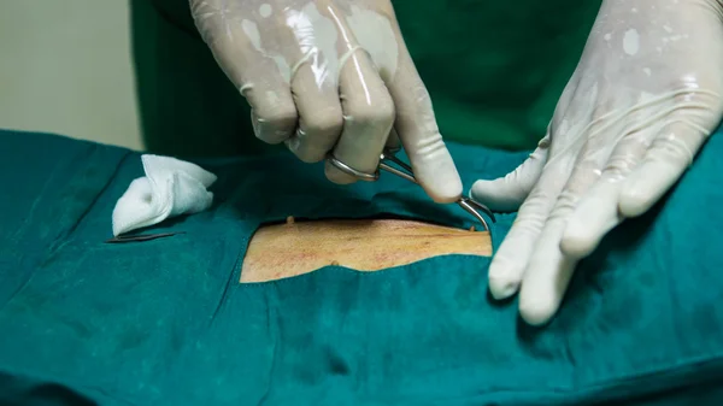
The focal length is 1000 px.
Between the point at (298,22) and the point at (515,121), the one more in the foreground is the point at (298,22).
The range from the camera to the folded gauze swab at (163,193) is 55.5 cm.
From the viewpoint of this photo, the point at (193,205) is 57.3 cm away.
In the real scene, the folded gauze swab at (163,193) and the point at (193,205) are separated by 2.4 cm, point to point.
